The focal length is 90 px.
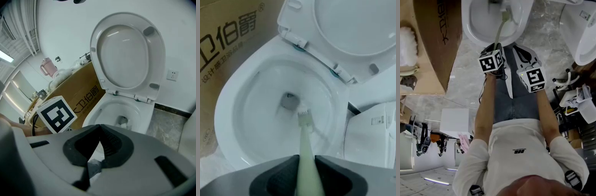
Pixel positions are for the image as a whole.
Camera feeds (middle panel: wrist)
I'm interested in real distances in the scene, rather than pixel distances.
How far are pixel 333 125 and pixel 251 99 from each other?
0.270m

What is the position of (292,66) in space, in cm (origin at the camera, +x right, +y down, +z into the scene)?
(-2.2, -12.0, 32.2)

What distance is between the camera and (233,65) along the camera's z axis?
0.937ft

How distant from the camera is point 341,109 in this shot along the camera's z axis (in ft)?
0.894

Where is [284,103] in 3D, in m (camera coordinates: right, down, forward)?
(-0.074, 0.031, 0.481)

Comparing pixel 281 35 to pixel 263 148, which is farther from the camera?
pixel 281 35

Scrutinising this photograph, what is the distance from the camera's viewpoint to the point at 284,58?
27.8 centimetres

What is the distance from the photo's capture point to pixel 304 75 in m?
0.353

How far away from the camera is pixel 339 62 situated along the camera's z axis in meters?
0.276

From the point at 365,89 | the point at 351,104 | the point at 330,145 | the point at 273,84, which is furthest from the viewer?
the point at 351,104

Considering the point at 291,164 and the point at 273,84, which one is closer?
the point at 291,164

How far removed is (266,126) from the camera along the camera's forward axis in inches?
11.16

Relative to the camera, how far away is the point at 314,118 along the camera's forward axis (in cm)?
33.7

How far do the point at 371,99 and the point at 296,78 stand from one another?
696 millimetres

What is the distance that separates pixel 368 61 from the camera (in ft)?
0.711

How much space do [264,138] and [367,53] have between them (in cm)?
41.3

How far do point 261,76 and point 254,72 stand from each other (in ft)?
0.193

